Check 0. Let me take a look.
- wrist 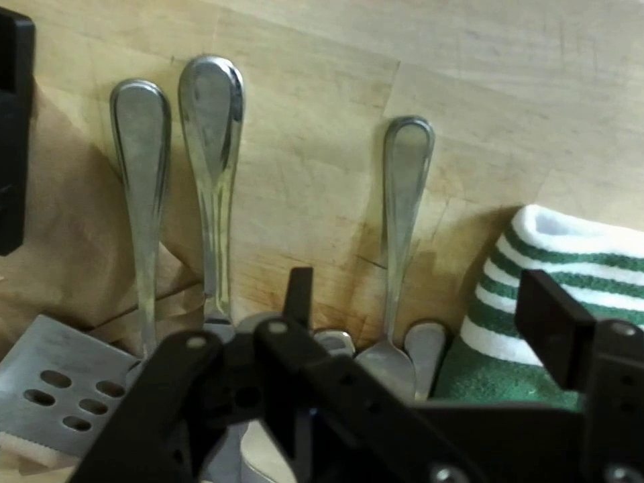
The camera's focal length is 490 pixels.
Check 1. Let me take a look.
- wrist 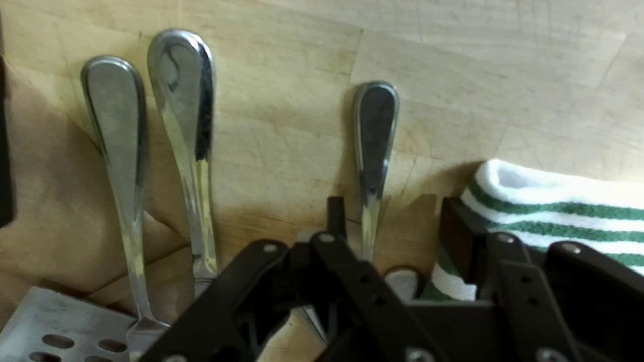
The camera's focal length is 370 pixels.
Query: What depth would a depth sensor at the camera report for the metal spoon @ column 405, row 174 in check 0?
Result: Somewhere near 20.7 centimetres.
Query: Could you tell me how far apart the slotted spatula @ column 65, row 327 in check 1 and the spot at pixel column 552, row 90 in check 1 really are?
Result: Approximately 25.8 centimetres.
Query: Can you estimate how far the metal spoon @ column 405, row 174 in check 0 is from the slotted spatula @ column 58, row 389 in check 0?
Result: Looks like 19.9 centimetres.
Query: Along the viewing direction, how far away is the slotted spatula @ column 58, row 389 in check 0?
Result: I'd estimate 24.5 centimetres.
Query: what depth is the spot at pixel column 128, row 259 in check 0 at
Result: I'd estimate 22.5 centimetres.
